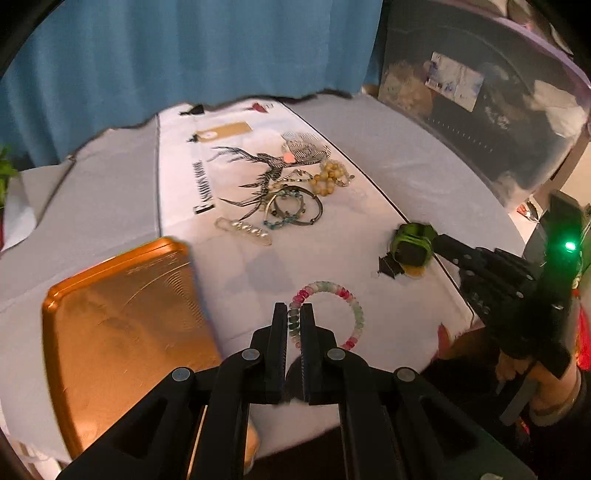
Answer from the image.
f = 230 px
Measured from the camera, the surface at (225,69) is 15 inches away.
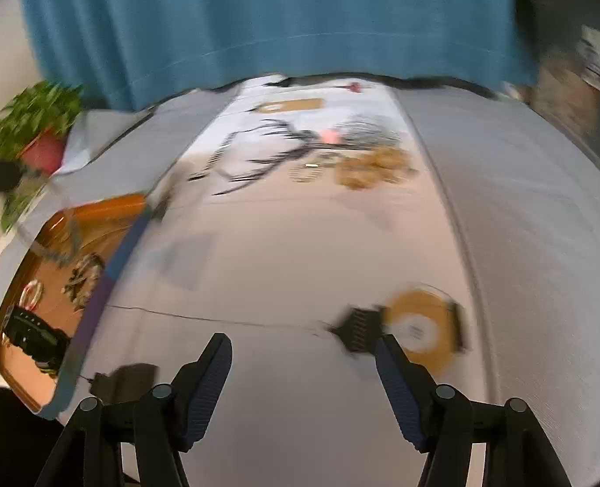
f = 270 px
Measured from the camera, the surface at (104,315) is 7 inches away.
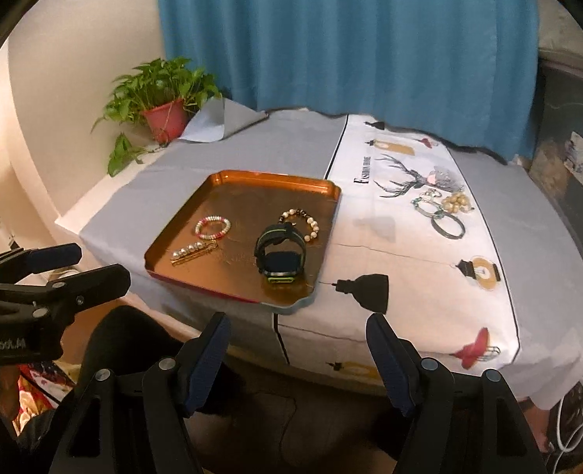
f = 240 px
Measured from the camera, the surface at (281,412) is 22 inches away.
